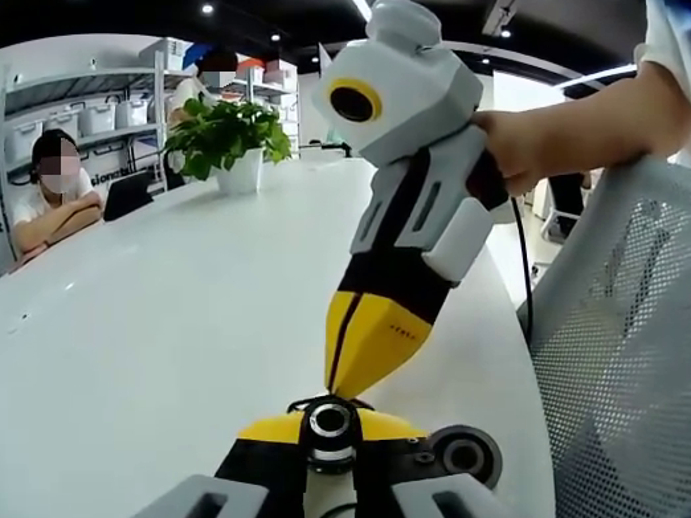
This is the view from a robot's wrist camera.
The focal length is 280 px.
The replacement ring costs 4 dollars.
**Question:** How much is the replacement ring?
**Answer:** 4 dollars

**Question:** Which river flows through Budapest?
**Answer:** The Danube

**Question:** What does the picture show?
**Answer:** A hand holds a grey gripper with yellow and black jaws over a white table, where its tip meets a small round part at another gripper's jaws, with people and shelves behind.

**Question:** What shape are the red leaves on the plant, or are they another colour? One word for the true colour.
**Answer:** Green

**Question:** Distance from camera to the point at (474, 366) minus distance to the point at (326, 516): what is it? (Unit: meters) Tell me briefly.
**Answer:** by 0.084 m

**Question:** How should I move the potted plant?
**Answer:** Lift it by the pot with a firm grip, keeping it upright and not pulling on the leaves.

